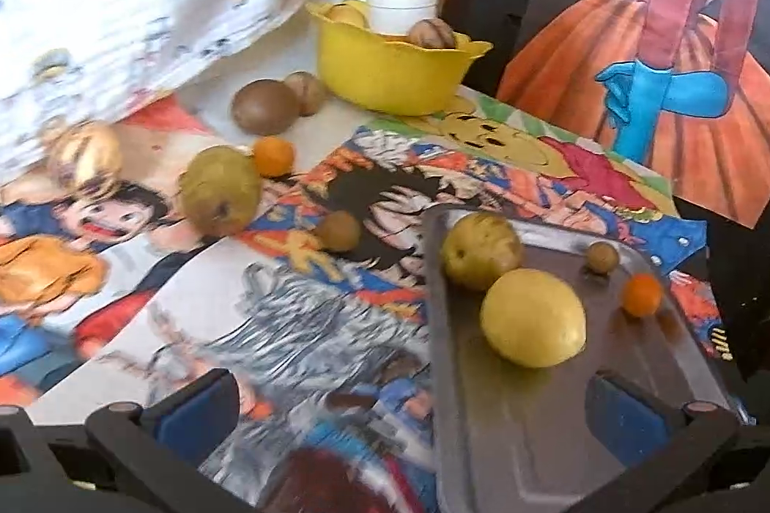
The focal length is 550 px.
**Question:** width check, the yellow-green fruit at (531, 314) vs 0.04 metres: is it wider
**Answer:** Yes

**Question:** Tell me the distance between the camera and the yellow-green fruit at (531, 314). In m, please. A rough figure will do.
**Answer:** 0.29

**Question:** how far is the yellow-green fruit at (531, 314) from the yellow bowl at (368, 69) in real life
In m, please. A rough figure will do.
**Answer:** 0.36

